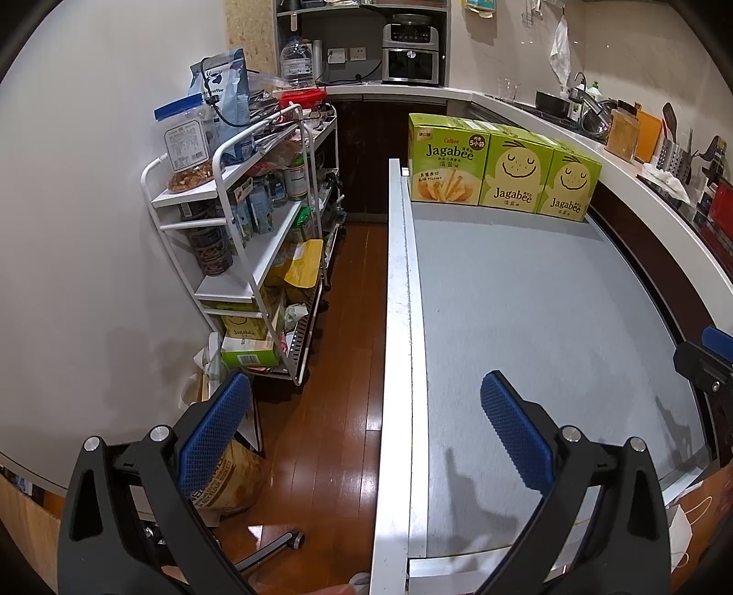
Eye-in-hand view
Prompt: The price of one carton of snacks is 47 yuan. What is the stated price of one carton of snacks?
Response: 47 yuan

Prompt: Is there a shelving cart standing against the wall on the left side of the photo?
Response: Yes, there is.

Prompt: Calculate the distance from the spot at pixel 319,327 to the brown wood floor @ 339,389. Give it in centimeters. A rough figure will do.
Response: Somewhere around 29 centimetres.

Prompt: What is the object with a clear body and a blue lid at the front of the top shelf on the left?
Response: It is a clear plastic jar with a blue lid.

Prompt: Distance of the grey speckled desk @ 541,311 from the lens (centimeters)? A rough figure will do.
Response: I'd estimate 24 centimetres.

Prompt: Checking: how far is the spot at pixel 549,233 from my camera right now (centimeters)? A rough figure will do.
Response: Somewhere near 33 centimetres.

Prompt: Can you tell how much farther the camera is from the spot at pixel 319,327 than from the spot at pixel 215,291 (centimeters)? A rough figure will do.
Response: By about 54 centimetres.

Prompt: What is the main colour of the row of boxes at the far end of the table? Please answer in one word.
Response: Green

